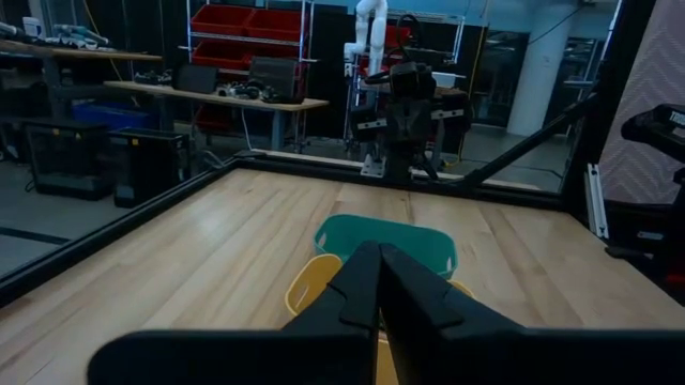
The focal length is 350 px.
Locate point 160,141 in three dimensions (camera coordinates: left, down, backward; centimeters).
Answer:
(119.9, -35.2, -223.3)

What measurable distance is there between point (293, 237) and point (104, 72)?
3.66 meters

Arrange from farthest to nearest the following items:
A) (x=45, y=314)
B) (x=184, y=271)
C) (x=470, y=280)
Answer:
(x=470, y=280), (x=184, y=271), (x=45, y=314)

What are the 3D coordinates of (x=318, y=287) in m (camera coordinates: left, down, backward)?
(0.026, 0.091, -0.344)

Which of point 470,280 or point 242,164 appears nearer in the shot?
point 470,280

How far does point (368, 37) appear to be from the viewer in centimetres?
267.6

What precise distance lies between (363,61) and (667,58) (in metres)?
1.91

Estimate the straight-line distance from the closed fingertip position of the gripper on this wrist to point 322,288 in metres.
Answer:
0.25

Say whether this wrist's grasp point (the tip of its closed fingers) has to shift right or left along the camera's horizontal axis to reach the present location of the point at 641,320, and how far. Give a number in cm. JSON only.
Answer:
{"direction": "right", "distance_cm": 32.6}

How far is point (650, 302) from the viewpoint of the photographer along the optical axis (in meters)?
0.43

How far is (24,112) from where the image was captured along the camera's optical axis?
2.93 metres

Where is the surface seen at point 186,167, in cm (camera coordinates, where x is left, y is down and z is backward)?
(111.0, -20.0, -242.0)

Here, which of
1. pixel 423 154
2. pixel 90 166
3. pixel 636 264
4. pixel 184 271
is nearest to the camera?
pixel 184 271

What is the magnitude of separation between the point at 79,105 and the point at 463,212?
3480mm

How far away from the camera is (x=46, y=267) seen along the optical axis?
357 millimetres

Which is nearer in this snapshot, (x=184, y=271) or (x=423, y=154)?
(x=184, y=271)

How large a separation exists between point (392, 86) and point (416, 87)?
41mm

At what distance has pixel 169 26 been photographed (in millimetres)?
3535

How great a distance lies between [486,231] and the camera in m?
0.58

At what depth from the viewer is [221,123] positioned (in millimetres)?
3479

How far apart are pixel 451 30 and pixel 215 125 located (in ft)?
8.80

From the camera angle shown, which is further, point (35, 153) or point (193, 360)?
point (35, 153)

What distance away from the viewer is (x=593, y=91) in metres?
0.64

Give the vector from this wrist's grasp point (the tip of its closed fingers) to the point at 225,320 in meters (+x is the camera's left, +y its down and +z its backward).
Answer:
(0.125, 0.100, -0.220)

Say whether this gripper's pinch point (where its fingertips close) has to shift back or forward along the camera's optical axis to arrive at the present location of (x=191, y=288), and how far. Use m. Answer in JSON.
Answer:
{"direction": "forward", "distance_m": 0.260}

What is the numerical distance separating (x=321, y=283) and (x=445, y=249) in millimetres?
156

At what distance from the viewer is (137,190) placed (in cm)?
235.8
